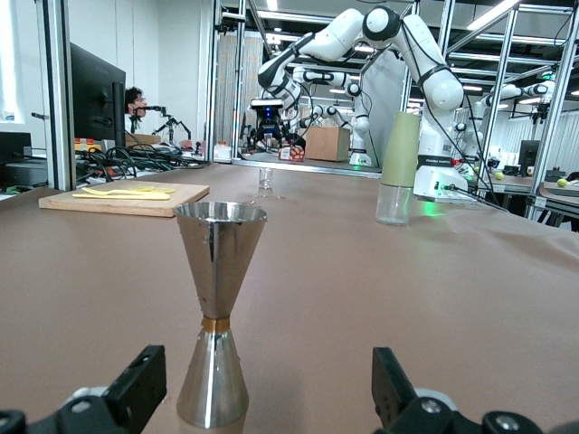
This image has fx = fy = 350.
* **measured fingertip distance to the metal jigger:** 6.2 centimeters.
